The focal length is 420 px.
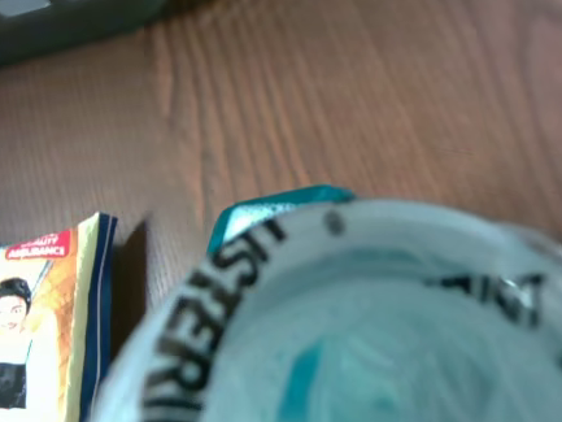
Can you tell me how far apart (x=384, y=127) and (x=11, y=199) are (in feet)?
0.745

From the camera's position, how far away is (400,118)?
25.6 centimetres

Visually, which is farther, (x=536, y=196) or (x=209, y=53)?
(x=209, y=53)

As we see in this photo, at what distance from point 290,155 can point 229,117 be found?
0.148 ft

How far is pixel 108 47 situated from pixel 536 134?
0.277 m

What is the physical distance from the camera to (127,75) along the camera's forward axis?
274 millimetres

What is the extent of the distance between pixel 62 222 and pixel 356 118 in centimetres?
18.4

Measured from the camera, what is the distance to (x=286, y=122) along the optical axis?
0.260 m

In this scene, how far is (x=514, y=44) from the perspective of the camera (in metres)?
0.265

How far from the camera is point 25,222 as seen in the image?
0.253 m

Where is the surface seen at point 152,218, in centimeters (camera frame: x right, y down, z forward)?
(-7.4, 0.5, 24.9)

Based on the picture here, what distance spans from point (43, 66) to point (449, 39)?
0.263 m

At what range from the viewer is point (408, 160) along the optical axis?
0.249 meters

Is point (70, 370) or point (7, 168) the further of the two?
point (7, 168)

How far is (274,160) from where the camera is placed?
0.833 ft

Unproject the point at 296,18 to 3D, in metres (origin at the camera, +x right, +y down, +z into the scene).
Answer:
(0.011, -0.127, 0.278)

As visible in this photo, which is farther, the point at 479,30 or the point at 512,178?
the point at 479,30

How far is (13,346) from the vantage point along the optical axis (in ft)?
0.635

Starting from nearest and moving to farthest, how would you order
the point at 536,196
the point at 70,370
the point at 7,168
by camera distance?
the point at 70,370, the point at 536,196, the point at 7,168

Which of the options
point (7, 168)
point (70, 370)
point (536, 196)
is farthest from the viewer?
point (7, 168)

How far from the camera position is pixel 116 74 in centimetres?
27.4

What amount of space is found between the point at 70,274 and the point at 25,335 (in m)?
0.032

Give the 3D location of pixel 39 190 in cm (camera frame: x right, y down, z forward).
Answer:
(-14.2, -1.2, 25.7)
